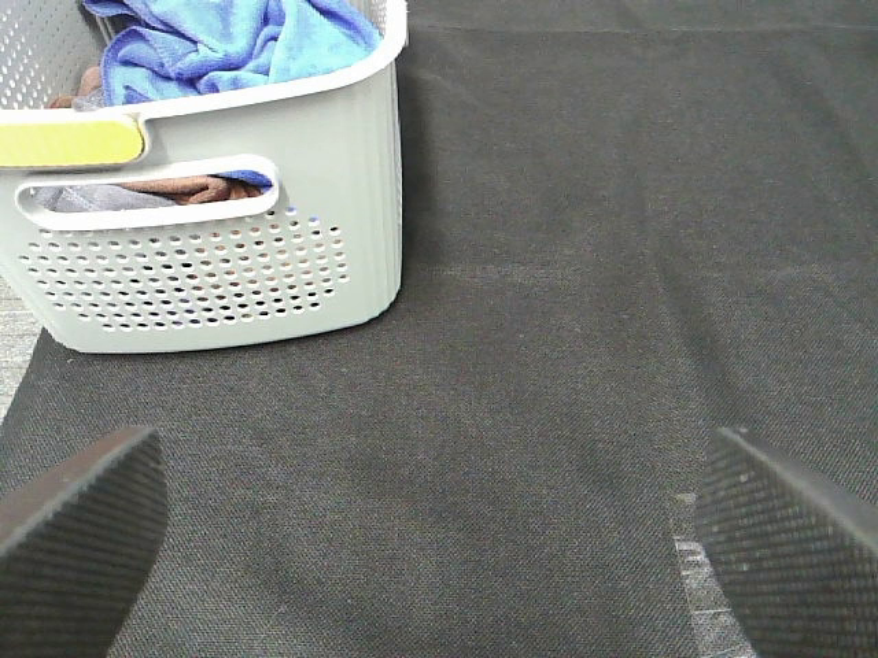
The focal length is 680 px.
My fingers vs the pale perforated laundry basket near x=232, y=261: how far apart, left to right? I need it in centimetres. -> 10.8 centimetres left
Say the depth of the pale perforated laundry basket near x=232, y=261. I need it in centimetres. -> Around 37.2 centimetres
